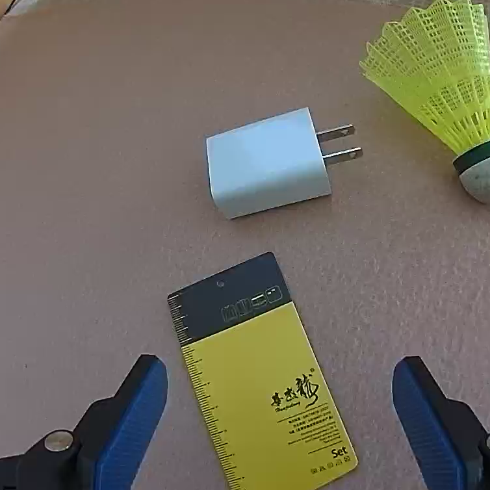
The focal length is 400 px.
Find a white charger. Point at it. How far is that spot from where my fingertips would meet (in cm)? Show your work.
Where the fingertips would meet: at (281, 367), depth: about 12.9 cm
White charger: at (270, 162), depth: about 15.5 cm
Ahead = object depth - fingertip depth = 15.5 - 12.9 = 2.6 cm
Right of the fingertips: about -0.4 cm
Down from the fingertips: about -7.3 cm
Total distance = sqrt(ahead^2 + right^2 + down^2) = sqrt(2.6^2 + (-0.4)^2 + (-7.3)^2) = 7.8 cm
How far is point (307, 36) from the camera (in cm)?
21.0
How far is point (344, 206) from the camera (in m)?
0.166
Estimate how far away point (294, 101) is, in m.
0.193
